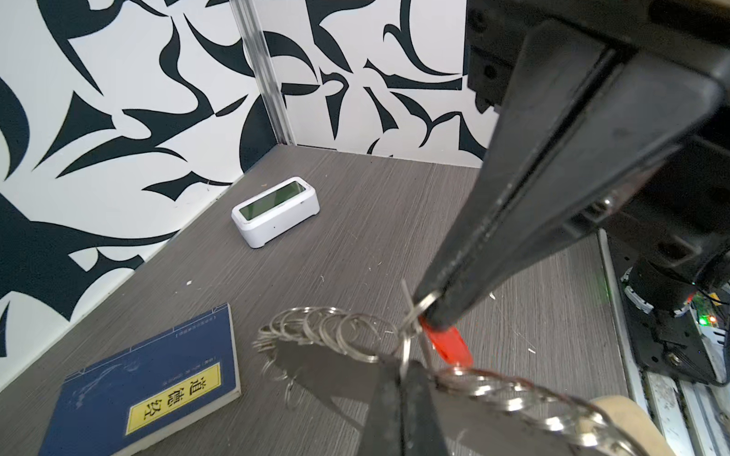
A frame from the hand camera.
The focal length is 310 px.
Q1. Let me know the depth of point (193, 413).
A1. 36.5 centimeters

Q2. Measure how far point (429, 28) and point (243, 367) are from each other.
A2. 59.5 centimeters

Q3. I need the depth offset of point (140, 105) relative to point (243, 367), please.
A3. 14.4 centimeters

Q4. For my depth test, please say which of point (320, 26) and point (44, 217) is the farther object.
A4. point (320, 26)

Q5. Say whether point (429, 28) is located less than 22 centimeters from the camera that shot this. True or false?
A5. false

